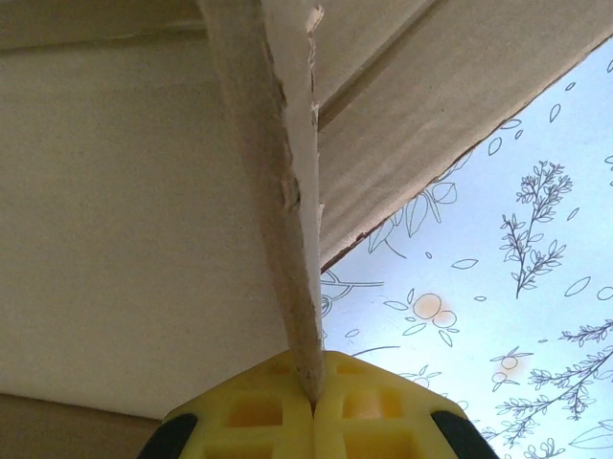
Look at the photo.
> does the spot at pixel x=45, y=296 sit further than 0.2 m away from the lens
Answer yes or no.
no
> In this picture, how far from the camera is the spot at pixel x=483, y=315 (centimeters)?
About 15.8 cm from the camera.
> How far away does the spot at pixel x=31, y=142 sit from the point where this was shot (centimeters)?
The depth is 12.7 cm.
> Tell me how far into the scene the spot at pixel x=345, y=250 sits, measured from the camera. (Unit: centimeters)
It's 15.4 cm away.
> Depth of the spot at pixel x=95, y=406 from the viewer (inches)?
The depth is 7.0 in.
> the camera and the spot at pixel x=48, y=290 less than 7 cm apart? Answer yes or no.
no
